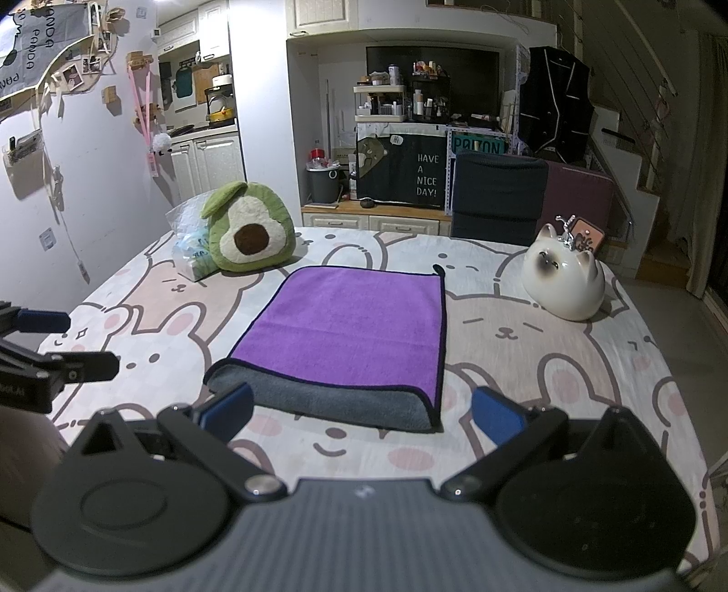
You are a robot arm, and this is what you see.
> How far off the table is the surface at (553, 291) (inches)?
approx. 1.7 inches
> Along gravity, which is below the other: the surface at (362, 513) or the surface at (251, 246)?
the surface at (251, 246)
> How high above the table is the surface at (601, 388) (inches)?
approx. 0.0 inches
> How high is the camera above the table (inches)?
approx. 12.9 inches
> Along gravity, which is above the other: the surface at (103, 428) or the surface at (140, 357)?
the surface at (103, 428)
